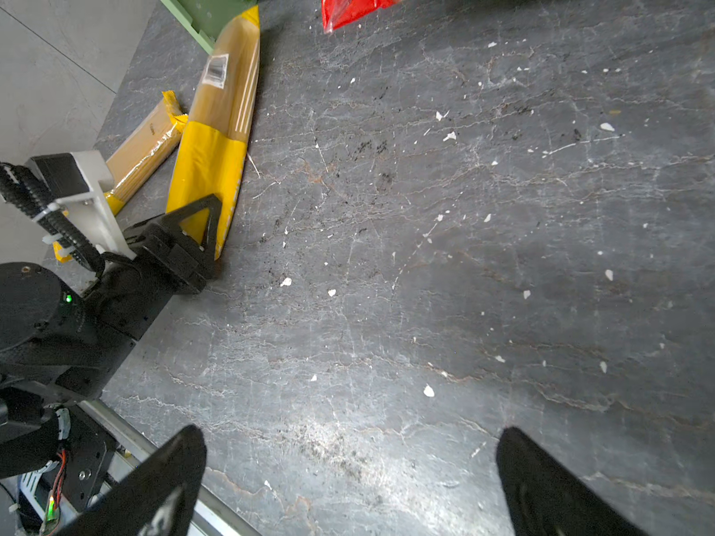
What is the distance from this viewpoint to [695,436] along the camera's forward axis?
0.172m

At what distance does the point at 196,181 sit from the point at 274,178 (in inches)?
3.36

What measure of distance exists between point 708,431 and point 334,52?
42.6 centimetres

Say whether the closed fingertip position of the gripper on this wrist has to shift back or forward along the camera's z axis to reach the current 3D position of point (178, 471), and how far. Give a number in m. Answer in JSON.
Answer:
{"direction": "back", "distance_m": 0.017}

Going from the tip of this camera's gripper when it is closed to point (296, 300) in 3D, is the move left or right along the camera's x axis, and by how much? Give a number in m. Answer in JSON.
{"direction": "left", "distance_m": 0.056}

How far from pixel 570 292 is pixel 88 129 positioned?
80.6cm

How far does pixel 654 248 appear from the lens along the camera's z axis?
19.8 centimetres

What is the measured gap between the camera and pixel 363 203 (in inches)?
11.25

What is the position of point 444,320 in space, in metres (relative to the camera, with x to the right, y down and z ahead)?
(0.067, 0.039, 0.234)

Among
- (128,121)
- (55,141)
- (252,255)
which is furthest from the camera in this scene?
(55,141)

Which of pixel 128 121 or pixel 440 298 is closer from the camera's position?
pixel 440 298

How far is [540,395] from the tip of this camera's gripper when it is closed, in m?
0.167

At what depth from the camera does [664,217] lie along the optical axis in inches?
7.89

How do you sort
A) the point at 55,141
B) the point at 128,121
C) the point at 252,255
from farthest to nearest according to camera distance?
the point at 55,141
the point at 128,121
the point at 252,255

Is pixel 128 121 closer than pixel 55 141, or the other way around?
pixel 128 121

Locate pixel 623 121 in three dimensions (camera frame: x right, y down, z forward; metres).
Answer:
(0.194, -0.100, 0.223)

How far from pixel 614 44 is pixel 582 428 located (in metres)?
0.267

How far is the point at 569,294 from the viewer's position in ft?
0.686

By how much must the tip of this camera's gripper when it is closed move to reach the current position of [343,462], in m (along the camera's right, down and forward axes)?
(-0.008, 0.093, 0.142)

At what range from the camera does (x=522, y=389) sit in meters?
0.206

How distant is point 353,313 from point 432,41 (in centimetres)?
26.4

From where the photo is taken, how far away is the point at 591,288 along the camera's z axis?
8.08 inches

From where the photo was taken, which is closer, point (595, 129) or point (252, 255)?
point (595, 129)

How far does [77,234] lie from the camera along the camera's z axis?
0.752 feet

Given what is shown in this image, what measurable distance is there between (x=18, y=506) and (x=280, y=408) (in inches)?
15.22

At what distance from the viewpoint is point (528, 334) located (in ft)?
0.696

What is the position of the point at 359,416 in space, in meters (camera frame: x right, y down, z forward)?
(0.001, 0.111, 0.241)
